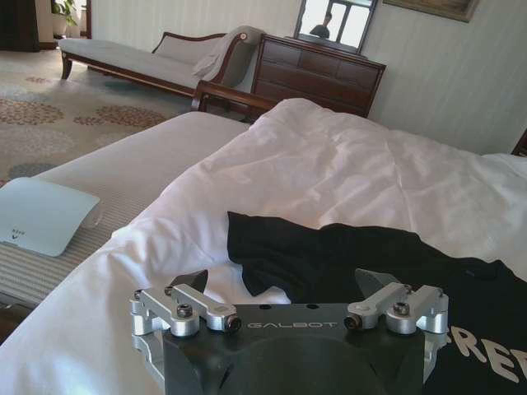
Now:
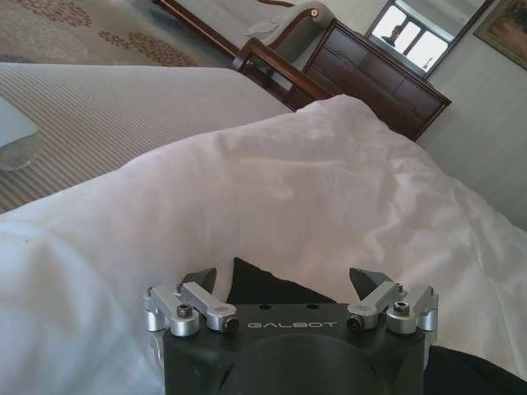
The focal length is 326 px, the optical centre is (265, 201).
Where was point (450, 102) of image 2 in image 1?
[385, 66]
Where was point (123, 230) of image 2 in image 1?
[177, 212]
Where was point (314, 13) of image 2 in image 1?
[243, 36]
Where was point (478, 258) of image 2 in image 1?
[398, 181]
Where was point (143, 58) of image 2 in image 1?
[117, 127]
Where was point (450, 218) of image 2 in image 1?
[379, 162]
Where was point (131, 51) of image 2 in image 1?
[105, 125]
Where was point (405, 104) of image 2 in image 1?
[349, 81]
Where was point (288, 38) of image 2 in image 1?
[230, 64]
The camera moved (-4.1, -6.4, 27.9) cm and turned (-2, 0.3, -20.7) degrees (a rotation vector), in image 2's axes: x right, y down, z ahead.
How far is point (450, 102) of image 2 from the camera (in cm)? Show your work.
Match in image 1: (385, 66)
Lens distortion: small
Without the rotation = (385, 66) rotated by (2, -0.3, 20.7) degrees = (427, 105)
Disparity in x = 427 − 450 = -23 px
Pixels from centre = 427 − 265 = 162 px
Depth = (focal length × move right − pixels from centre × move ahead) ÷ disparity = (326 × (-4.1) − 162 × 27.9) ÷ (-23) = (-1336.6 − 4519.8) ÷ (-23) = -5856.4 ÷ (-23) = 254.6 cm
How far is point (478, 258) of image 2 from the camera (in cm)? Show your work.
Match in image 1: (398, 181)
Lens distortion: small
Without the rotation = (398, 181) rotated by (2, -0.3, 20.7) degrees = (397, 218)
Disparity in x = 397 − 478 = -81 px
Pixels from centre = 397 − 265 = 132 px
Depth = (focal length × move right − pixels from centre × move ahead) ÷ disparity = (326 × (-4.1) − 132 × 27.9) ÷ (-81) = (-1336.6 − 3682.8) ÷ (-81) = -5019.4 ÷ (-81) = 62.0 cm
